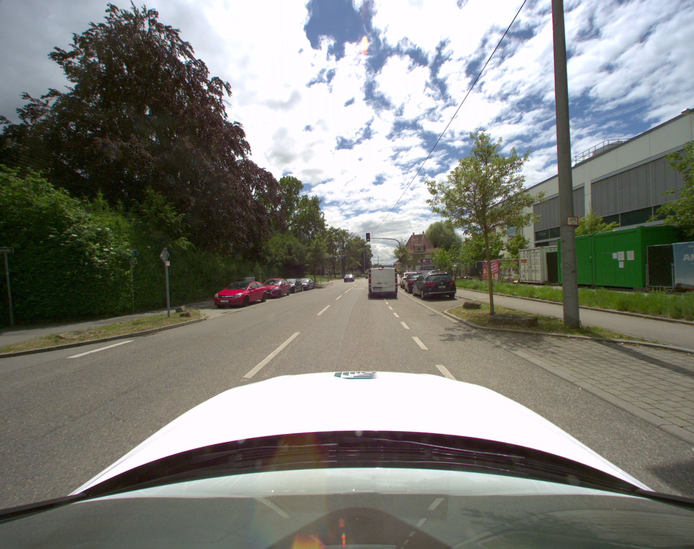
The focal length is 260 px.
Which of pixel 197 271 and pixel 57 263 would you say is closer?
pixel 57 263

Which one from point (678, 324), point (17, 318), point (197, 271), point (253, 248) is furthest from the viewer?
point (253, 248)

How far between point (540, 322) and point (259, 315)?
9625 millimetres

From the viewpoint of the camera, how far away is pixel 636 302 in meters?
7.25

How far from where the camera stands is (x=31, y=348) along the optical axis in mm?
6300

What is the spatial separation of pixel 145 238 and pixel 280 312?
9170mm

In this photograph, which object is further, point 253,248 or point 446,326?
point 253,248

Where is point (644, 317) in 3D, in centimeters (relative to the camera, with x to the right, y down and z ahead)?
(751, 113, 665)

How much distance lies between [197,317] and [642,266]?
63.9ft

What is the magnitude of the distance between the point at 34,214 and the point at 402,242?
1209 inches

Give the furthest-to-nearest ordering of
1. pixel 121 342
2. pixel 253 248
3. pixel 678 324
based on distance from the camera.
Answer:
pixel 253 248
pixel 121 342
pixel 678 324

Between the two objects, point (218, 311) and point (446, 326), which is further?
point (218, 311)

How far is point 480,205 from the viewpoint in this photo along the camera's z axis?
28.1 feet

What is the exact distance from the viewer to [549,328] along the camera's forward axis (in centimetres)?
617

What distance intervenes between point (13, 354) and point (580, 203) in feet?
123

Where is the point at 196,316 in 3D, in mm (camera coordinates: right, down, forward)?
(-6328, 1737, 10611)

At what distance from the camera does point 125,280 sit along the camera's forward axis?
11.9 m

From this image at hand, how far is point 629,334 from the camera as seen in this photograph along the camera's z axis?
5.23 m

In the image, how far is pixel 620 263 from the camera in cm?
1283

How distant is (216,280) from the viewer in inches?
751

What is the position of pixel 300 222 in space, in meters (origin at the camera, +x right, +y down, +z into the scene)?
(-8.73, -8.47, 44.02)

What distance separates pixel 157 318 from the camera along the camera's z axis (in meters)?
9.96

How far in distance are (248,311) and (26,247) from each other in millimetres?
8297
